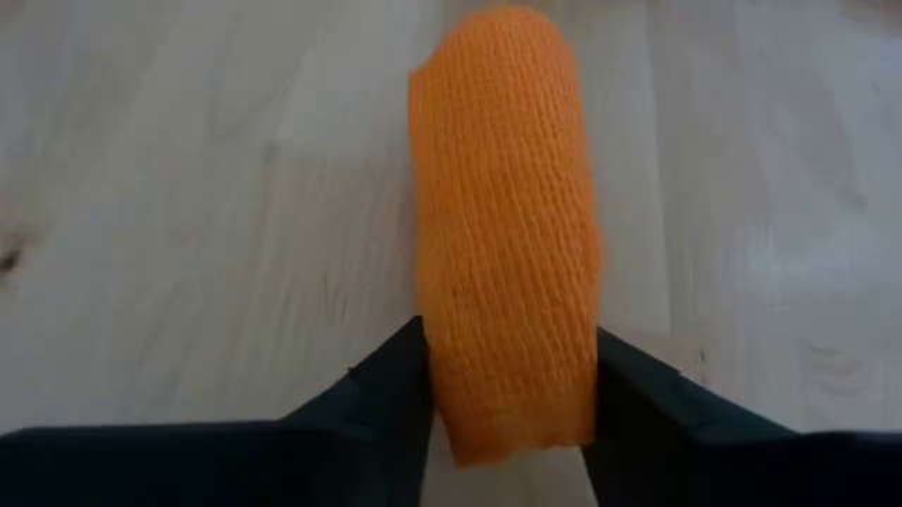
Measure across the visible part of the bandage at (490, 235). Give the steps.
Physical size: about 3.7 cm
Edges: (417, 239), (600, 231)
Apparent size = sqrt((600 - 417)^2 + (239 - 231)^2) = 183 px
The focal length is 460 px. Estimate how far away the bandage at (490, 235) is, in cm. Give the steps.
Depth = focal length * physical size / apparent size = 460 * 3.7 / 183 = 9.3 cm
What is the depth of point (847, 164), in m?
0.174
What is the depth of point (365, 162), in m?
0.137
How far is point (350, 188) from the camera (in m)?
0.132
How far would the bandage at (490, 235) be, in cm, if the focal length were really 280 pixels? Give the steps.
Depth = focal length * physical size / apparent size = 280 * 3.7 / 183 = 5.7 cm
